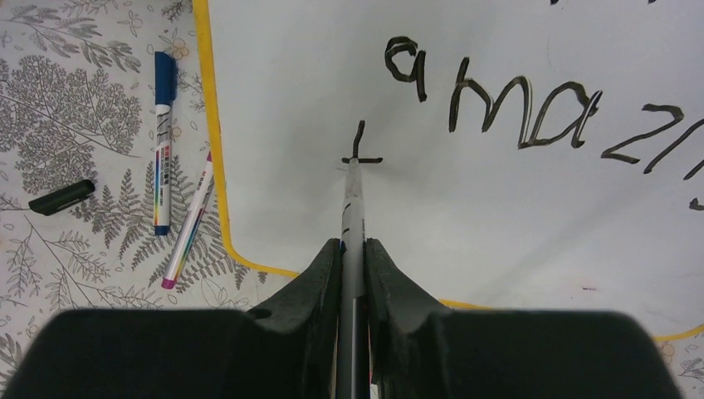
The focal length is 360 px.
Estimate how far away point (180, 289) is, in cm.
27.3
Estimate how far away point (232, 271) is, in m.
0.277
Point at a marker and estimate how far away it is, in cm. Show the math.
Location: (164, 64)
Edge pixels: (164, 234), (165, 53)
Apparent size = sqrt((165 - 164)**2 + (234 - 53)**2) = 181 px
Real size ~ 14.0 cm
Distance from the camera = focal length * real size / apparent size = 360 * 14.0 / 181 = 27.8 cm
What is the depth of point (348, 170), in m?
0.177
